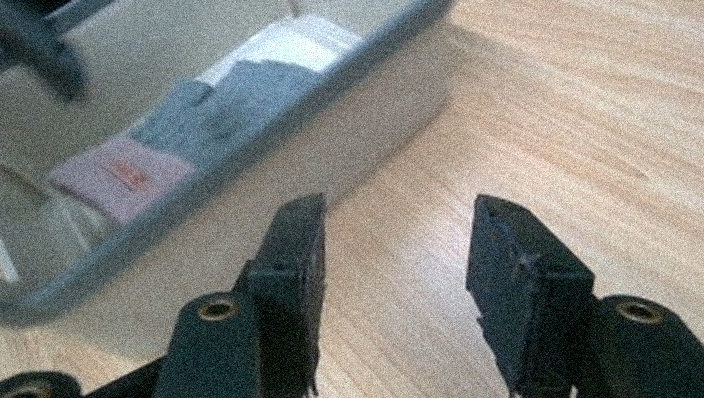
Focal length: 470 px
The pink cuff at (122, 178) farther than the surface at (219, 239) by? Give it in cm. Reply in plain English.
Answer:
3.8 cm, approximately.
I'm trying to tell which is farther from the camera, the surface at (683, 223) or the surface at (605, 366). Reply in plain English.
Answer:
The surface at (683, 223) is further.
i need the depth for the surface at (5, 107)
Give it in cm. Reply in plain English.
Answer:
28.6 cm from the camera.
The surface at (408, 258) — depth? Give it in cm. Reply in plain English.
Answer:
Looks like 23.9 cm.
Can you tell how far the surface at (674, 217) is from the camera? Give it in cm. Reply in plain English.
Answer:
About 22.2 cm from the camera.
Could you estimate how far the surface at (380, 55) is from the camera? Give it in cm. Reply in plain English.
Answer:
Somewhere near 21.2 cm.
